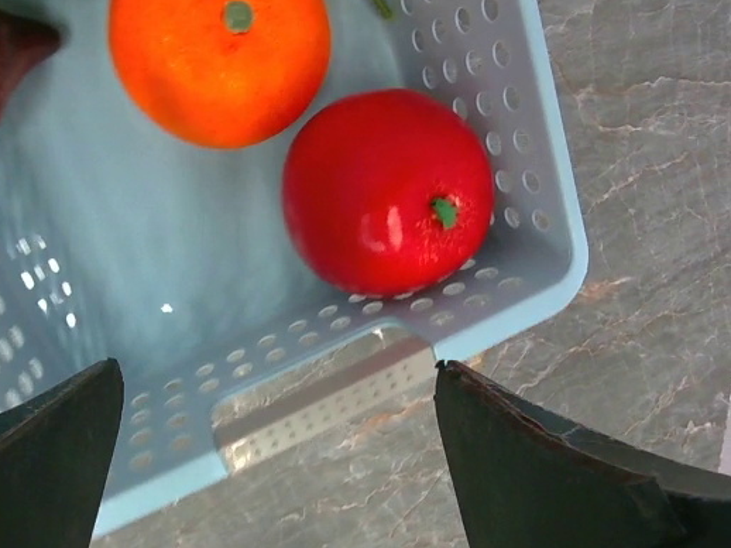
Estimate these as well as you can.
**If something is placed just left of the orange-green fruit at (219, 45) in the picture, is it on the side of the orange-green fruit at (219, 45) that faces the red fruit at (388, 182)?**
No.

**Which side of the red fruit at (388, 182), right or left, should a spoon go if it must sit between the red fruit at (388, 182) and the orange-green fruit at (219, 45) in the picture?**
Left.

**If the photo were flipped upside down, which of the orange-green fruit at (219, 45) or the red fruit at (388, 182) would end up nearer the top edge?**
The red fruit.

**Sliding a ruler held flat across the picture from its top edge downward, which of the orange-green fruit at (219, 45) or the red fruit at (388, 182) does the ruler reach first?**
The orange-green fruit.

